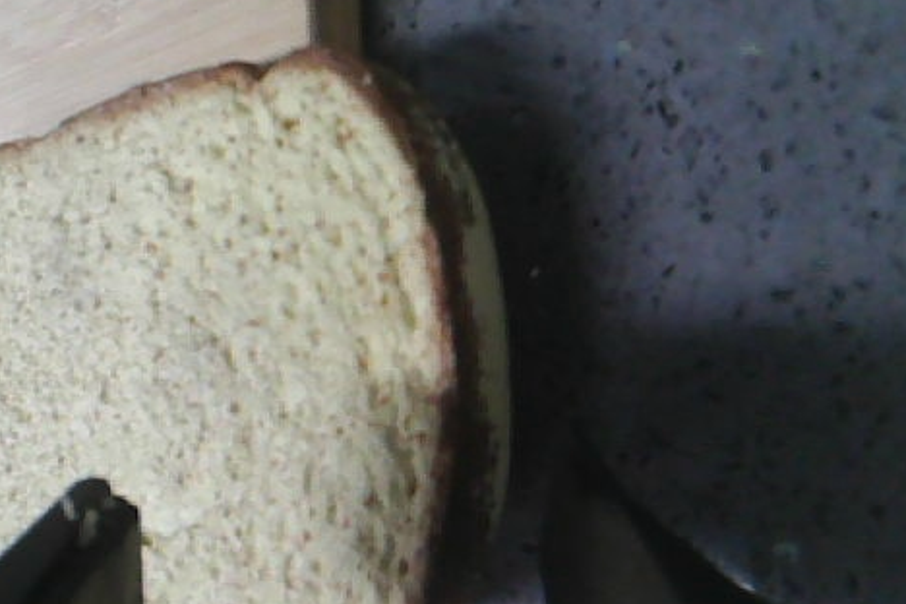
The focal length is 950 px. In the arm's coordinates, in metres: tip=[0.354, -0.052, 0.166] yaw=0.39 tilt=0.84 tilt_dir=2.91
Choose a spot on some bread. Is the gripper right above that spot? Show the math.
Bread: pixel (233, 302)
Spot straight below the gripper: (470, 515)
Offset right in the picture ~ -0.045 m
Offset up in the picture ~ 0.033 m
Picture right, in the arm's axes = (cos(yaw), sin(yaw)) = (cos(0.39), sin(0.39)) = (0.925, 0.380)
Picture up, in the arm's axes = (-sin(yaw), cos(yaw)) = (-0.380, 0.925)
Move = offset right * picture right + offset up * picture up = -0.045 * (0.925, 0.380) + 0.033 * (-0.380, 0.925) = (-0.054, 0.013) m
New position = tip + move = (0.354, -0.052) + (-0.054, 0.013) = (0.300, -0.039) m
Length of the move = sqrt((-0.054)**2 + 0.013**2) = 0.056 m
Lined up (within 0.02 m)? 0.056 >= 0.02, so no
